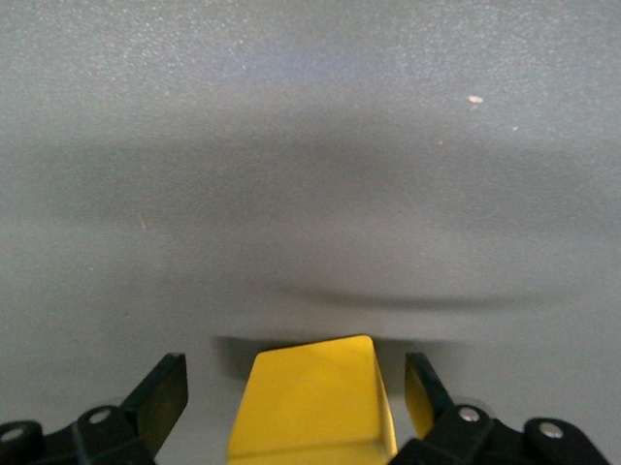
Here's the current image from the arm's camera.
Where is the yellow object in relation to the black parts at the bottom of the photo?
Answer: The yellow object is between the two black parts.
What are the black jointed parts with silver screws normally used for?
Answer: Gripping and holding objects
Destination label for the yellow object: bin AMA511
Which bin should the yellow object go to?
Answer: The yellow object should go to bin AMA511.
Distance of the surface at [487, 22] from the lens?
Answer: Roughly 116 mm.
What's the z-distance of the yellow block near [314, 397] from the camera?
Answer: Its depth is about 127 mm.
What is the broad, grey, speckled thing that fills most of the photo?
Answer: A flat surface, perhaps a tabletop
